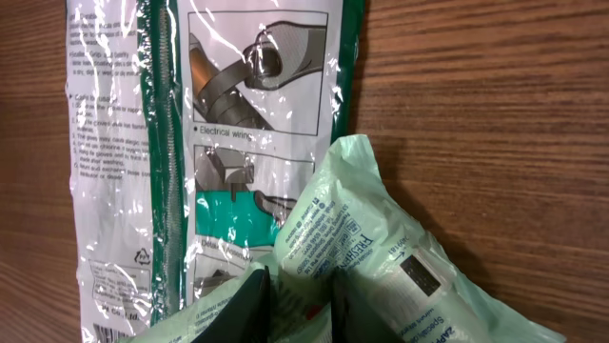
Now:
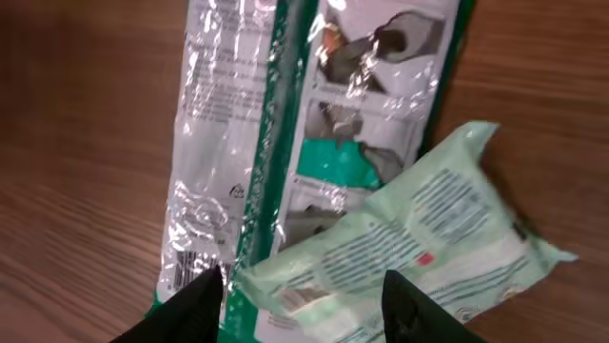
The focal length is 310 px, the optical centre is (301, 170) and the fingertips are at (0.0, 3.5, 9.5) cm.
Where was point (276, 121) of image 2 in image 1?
[165, 174]
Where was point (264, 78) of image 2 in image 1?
[145, 125]
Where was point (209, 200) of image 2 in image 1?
[114, 269]
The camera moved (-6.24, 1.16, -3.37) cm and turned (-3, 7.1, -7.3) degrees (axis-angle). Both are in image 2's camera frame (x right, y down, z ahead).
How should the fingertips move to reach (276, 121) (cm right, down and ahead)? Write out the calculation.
Same point in image 1: (165, 174)
Lens distortion: small
Without the rotation = (165, 174) rotated by (3, -7.1, 7.3) degrees = (118, 136)
Parallax in x = 118 - 276 = -158 px
Pixels from centre = 118 - 301 = -183 px
Depth = (focal length · move right - pixels from centre · move ahead) / parallax = (310 · (-6.24) - (-183) · (-3.37)) / (-158) = (-1934.4 - 616.71) / (-158) = -2551.11 / (-158) = 16.1 cm
Right of the camera = (x - centre x) · depth / focal length = (276 - 301) · 16.1 / 310 = -1.3 cm
Down from the camera = (y - centre y) · depth / focal length = (121 - 170) · 16.1 / 310 = -2.5 cm
From the fingertips = (right, down, depth) - fingertips = (-1.3, -2.5, 16.1) - (0.0, 3.5, 9.5) = (-1.3, -6.0, 6.6) cm
Between the fingers? no
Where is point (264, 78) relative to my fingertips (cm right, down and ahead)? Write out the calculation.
Same point in image 1: (145, 125)
Lens distortion: small
Without the rotation = (145, 125) rotated by (3, -7.1, 7.3) degrees = (100, 81)
Parallax in x = 100 - 264 = -164 px
Pixels from centre = 100 - 301 = -201 px
Depth = (focal length · move right - pixels from centre · move ahead) / parallax = (310 · (-6.24) - (-201) · (-3.37)) / (-164) = (-1934.4 - 677.37) / (-164) = -2611.77 / (-164) = 15.9 cm
Right of the camera = (x - centre x) · depth / focal length = (264 - 301) · 15.9 / 310 = -1.9 cm
Down from the camera = (y - centre y) · depth / focal length = (78 - 170) · 15.9 / 310 = -4.7 cm
From the fingertips = (right, down, depth) - fingertips = (-1.9, -4.7, 15.9) - (0.0, 3.5, 9.5) = (-1.9, -8.2, 6.4) cm
Between the fingers? no
